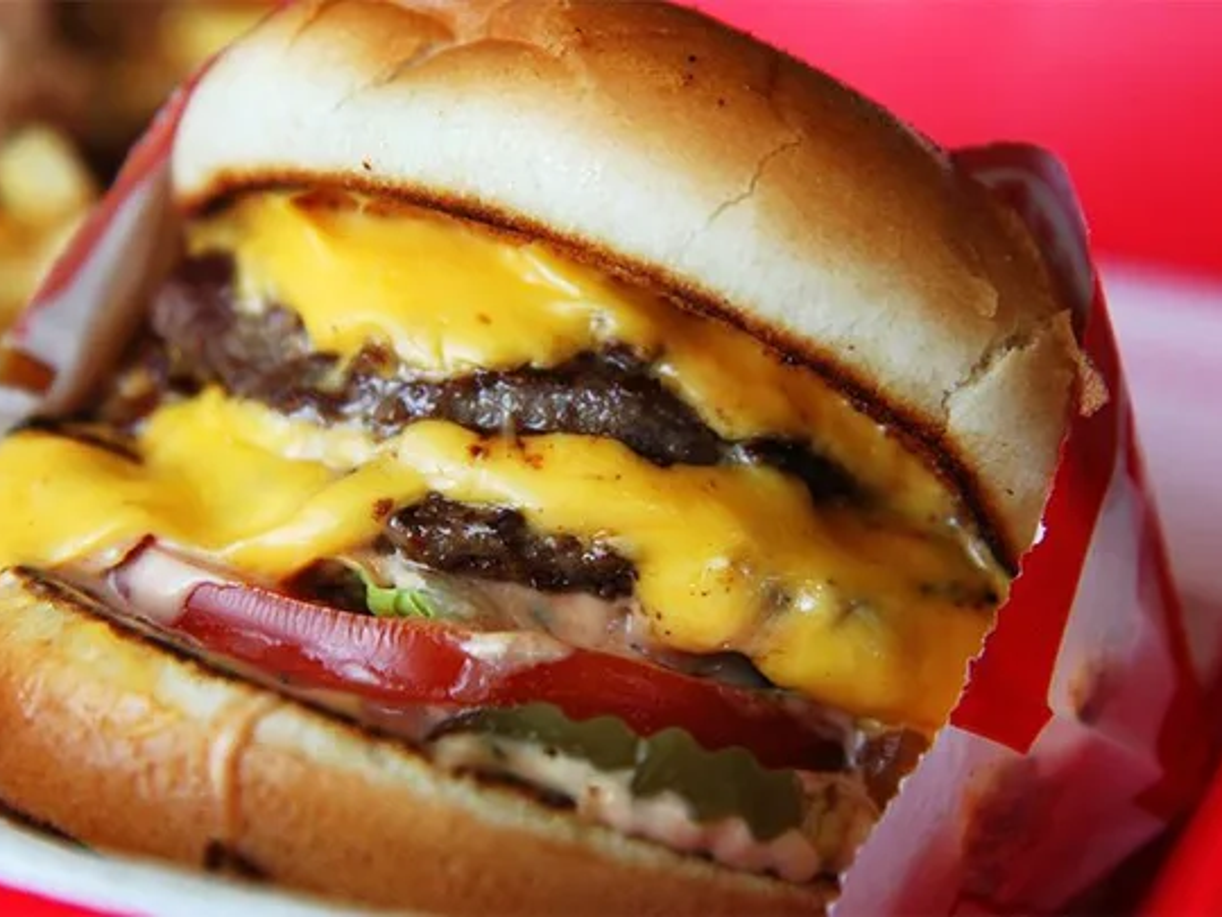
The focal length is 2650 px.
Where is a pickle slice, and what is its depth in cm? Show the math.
Position in the image: (659, 764)
Edges: (446, 727), (804, 809)
Apparent size = √((804 - 446)² + (809 - 727)²) = 367 px
Actual size ≈ 3.4 cm
Depth = focal length × actual size / apparent size = 2650 × 3.4 / 367 = 24.6 cm
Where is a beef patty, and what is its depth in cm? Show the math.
Position in the image: (474, 399)
Edges: (134, 345), (861, 494)
Apparent size = √((861 - 134)² + (494 - 345)²) = 742 px
Actual size ≈ 7.0 cm
Depth = focal length × actual size / apparent size = 2650 × 7.0 / 742 = 25.0 cm
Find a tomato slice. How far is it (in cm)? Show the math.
Position in the image: (492, 675)
Edges: (179, 616), (840, 743)
Apparent size = √((840 - 179)² + (743 - 616)²) = 673 px
Actual size ≈ 6.2 cm
Depth = focal length × actual size / apparent size = 2650 × 6.2 / 673 = 24.4 cm
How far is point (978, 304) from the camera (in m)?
0.243
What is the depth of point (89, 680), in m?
0.243
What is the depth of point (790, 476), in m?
0.251
